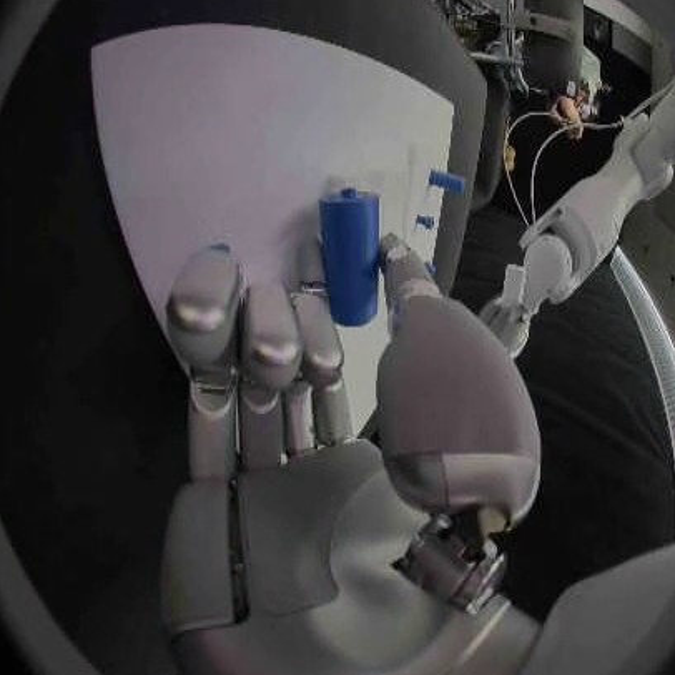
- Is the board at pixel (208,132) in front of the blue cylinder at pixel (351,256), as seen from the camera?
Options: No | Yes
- Yes
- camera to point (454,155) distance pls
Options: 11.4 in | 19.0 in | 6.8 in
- 11.4 in
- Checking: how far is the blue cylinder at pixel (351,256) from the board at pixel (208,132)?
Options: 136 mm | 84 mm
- 84 mm
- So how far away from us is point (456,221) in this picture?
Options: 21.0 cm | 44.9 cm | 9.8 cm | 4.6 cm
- 44.9 cm
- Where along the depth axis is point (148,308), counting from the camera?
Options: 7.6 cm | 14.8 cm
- 7.6 cm
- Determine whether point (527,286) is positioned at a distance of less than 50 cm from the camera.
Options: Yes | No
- Yes
